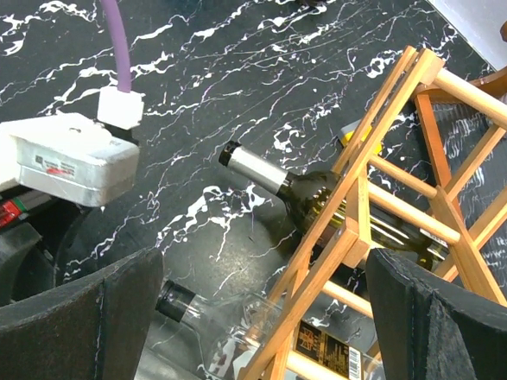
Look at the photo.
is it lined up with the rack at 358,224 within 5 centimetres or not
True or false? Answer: False.
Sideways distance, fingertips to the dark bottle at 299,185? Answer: 2.5 centimetres right.
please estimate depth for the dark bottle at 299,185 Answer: 37.6 centimetres.
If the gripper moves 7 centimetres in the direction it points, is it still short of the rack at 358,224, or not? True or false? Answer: False.
